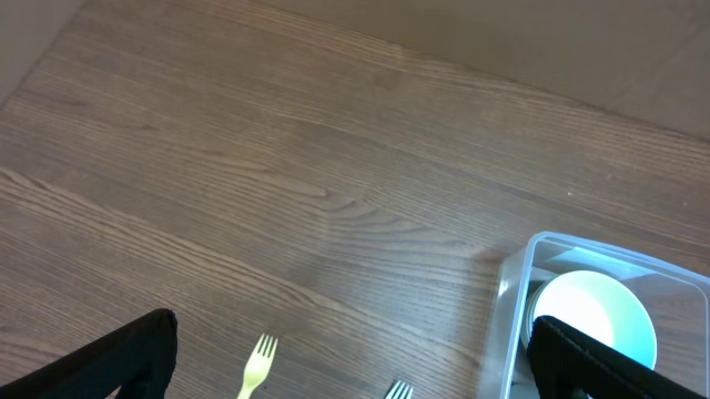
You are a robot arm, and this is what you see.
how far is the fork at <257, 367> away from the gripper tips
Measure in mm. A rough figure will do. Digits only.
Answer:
353
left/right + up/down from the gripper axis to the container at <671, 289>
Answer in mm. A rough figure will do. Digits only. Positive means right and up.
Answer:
[+320, -169]
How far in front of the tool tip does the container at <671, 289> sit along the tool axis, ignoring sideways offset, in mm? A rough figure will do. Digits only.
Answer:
216
